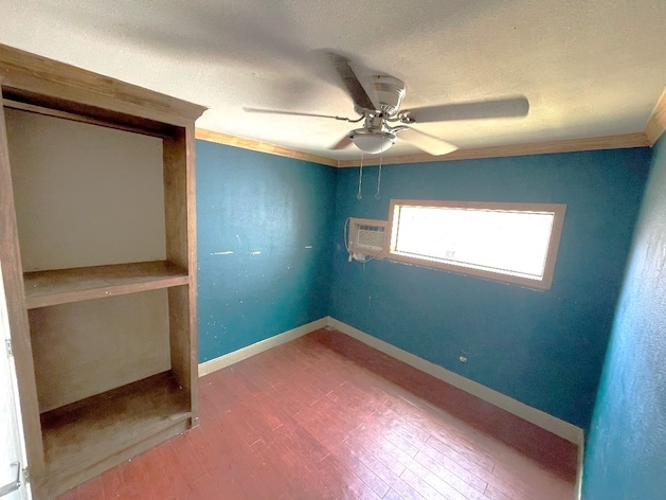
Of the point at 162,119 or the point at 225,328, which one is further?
the point at 225,328

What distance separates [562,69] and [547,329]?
191 cm

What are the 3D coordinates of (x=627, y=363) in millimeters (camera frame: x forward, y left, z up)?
(1236, -1304, -503)

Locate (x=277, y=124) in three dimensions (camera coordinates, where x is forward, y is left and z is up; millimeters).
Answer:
(1959, 387, 884)

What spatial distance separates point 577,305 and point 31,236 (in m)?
3.55

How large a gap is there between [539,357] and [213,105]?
296cm

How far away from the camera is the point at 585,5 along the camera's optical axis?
0.69 m

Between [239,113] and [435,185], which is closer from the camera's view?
[239,113]

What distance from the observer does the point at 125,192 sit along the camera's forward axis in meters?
1.87

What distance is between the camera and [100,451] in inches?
63.7

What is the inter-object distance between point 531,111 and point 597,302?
146cm

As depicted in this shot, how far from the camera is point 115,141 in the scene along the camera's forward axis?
1.78m

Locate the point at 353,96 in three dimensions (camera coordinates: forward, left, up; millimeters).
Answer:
(1211, -88, 666)

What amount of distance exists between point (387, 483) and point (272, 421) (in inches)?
35.7

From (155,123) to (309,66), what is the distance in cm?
113

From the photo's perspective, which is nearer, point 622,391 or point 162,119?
point 622,391

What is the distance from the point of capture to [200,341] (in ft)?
8.52

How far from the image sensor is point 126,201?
1.88 metres

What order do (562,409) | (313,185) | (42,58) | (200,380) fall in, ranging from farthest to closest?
(313,185) → (200,380) → (562,409) → (42,58)

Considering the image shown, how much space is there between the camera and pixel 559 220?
6.76 ft

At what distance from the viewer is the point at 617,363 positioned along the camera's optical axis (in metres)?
1.42

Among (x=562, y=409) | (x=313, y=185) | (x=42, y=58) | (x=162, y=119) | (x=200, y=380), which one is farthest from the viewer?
(x=313, y=185)

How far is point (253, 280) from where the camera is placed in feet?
9.56
